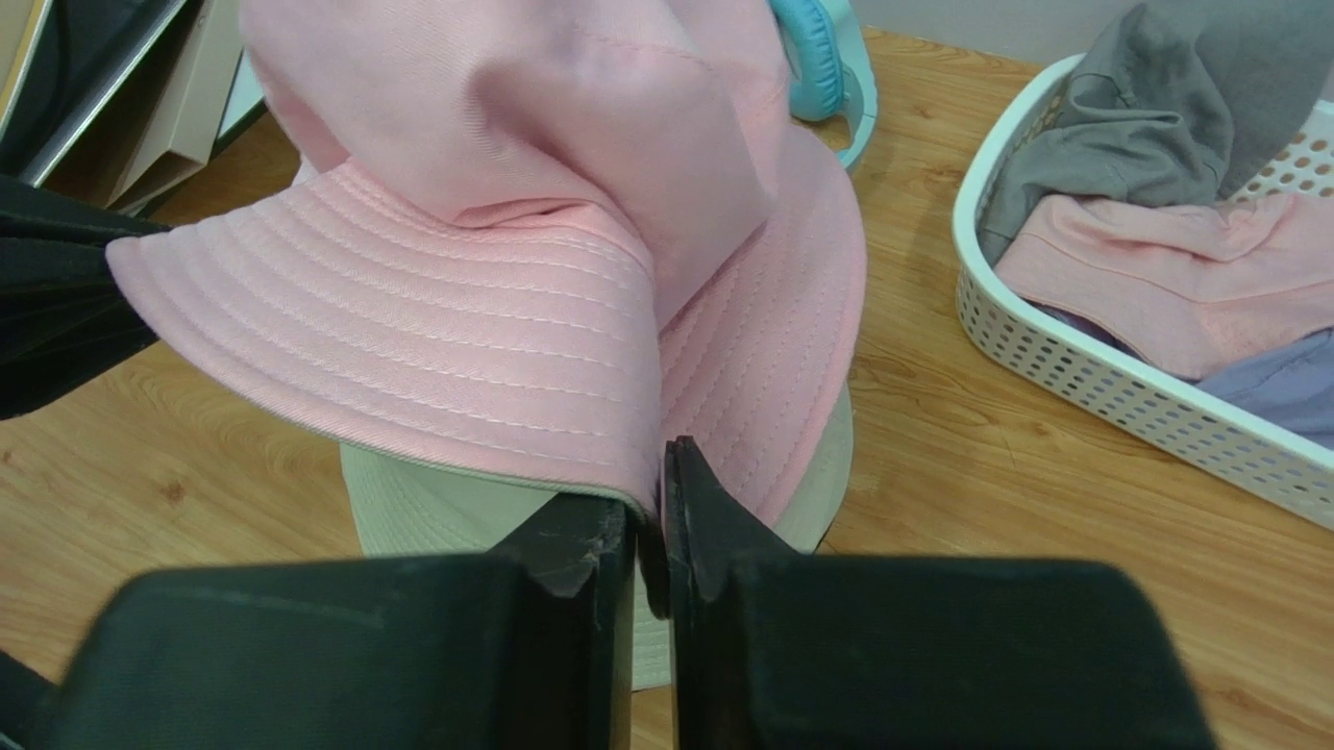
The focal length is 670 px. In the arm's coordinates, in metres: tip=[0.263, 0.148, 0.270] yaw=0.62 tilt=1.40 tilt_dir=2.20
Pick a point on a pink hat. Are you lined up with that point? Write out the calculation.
Pink hat: pixel (548, 288)
Spot straight below the gripper: (655, 449)
Error right in the image ≈ -0.020 m
Error up in the image ≈ 0.023 m
Image right, in the arm's axes = (cos(yaw), sin(yaw)) = (cos(0.62), sin(0.62)) = (0.814, 0.581)
Image up, in the arm's axes = (-sin(yaw), cos(yaw)) = (-0.581, 0.814)
Move = error right × image right + error up × image up = -0.020 × (0.814, 0.581) + 0.023 × (-0.581, 0.814) = (-0.030, 0.007) m
Goal = tip + move = (0.263, 0.148) + (-0.030, 0.007) = (0.233, 0.155) m
Length of the move = √((-0.030)² + 0.007²) = 0.031 m
Lined up (within 0.02 m)? 0.031 ≥ 0.02, so no
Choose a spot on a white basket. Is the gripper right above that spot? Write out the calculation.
White basket: pixel (1243, 449)
Spot straight below the gripper: (655, 449)
Error right in the image ≈ 0.288 m
Error up in the image ≈ 0.078 m
Image right, in the arm's axes = (cos(yaw), sin(yaw)) = (cos(0.62), sin(0.62)) = (0.814, 0.581)
Image up, in the arm's axes = (-sin(yaw), cos(yaw)) = (-0.581, 0.814)
Move = error right × image right + error up × image up = 0.288 × (0.814, 0.581) + 0.078 × (-0.581, 0.814) = (0.189, 0.231) m
Goal = tip + move = (0.263, 0.148) + (0.189, 0.231) = (0.452, 0.379) m
Length of the move = √(0.189² + 0.231²) = 0.298 m
Lined up (within 0.02 m)? 0.298 ≥ 0.02, so no
